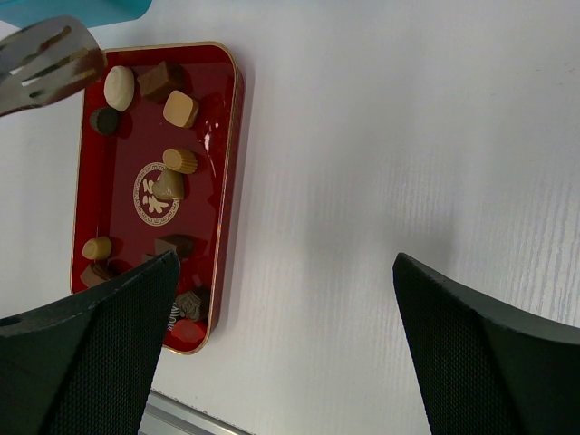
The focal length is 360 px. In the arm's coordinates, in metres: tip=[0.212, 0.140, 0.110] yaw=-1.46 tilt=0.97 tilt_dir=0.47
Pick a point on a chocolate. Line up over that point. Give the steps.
Chocolate: pixel (164, 79)
Spot straight below the gripper: (352, 245)
Gap right in the image ≈ -0.145 m
Gap up in the image ≈ 0.127 m
Image right, in the arm's axes = (cos(yaw), sin(yaw)) = (cos(-1.46), sin(-1.46)) = (0.111, -0.994)
Image up, in the arm's axes = (-sin(yaw), cos(yaw)) = (0.994, 0.111)
Move = gap right × image right + gap up × image up = -0.145 × (0.111, -0.994) + 0.127 × (0.994, 0.111) = (0.110, 0.158) m
New position = tip + move = (0.212, 0.140) + (0.110, 0.158) = (0.322, 0.298) m
Length of the move = √(0.110² + 0.158²) = 0.193 m
Lined up before the move (within 0.02 m)? 0.193 ≥ 0.02, so no
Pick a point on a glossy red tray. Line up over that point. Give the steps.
Glossy red tray: pixel (115, 163)
Spot straight below the gripper: (352, 245)
Gap right in the image ≈ -0.224 m
Gap up in the image ≈ 0.068 m
Image right, in the arm's axes = (cos(yaw), sin(yaw)) = (cos(-1.46), sin(-1.46)) = (0.111, -0.994)
Image up, in the arm's axes = (-sin(yaw), cos(yaw)) = (0.994, 0.111)
Move = gap right × image right + gap up × image up = -0.224 × (0.111, -0.994) + 0.068 × (0.994, 0.111) = (0.043, 0.230) m
New position = tip + move = (0.212, 0.140) + (0.043, 0.230) = (0.255, 0.370) m
Length of the move = √(0.043² + 0.230²) = 0.234 m
Lined up before the move (within 0.02 m)? 0.234 ≥ 0.02, so no
